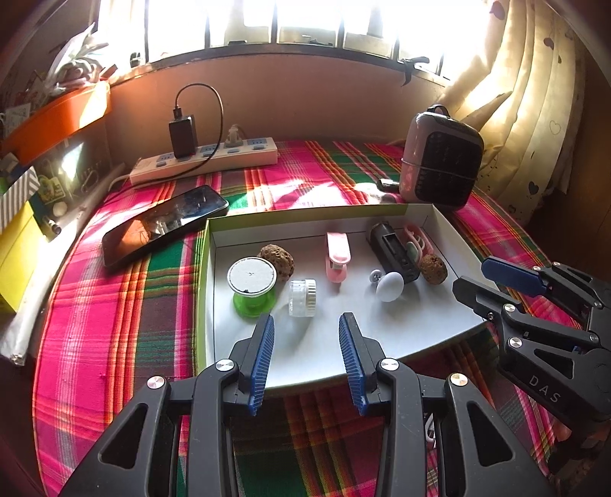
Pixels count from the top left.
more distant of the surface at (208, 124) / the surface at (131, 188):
The surface at (208, 124)
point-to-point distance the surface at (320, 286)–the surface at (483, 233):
273 millimetres
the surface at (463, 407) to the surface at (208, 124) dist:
552 millimetres
